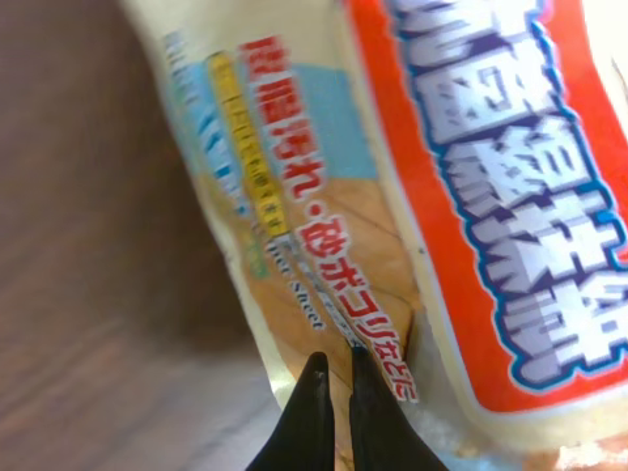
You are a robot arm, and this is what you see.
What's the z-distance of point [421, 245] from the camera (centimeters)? Approx. 7.9 cm.
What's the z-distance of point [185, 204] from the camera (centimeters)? Approx. 10.9 cm.
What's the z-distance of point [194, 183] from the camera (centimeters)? Approx. 10.9 cm.
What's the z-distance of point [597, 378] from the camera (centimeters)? Approx. 7.4 cm.
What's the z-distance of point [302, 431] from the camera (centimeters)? Approx. 6.3 cm.
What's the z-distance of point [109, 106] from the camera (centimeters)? Approx. 10.7 cm.
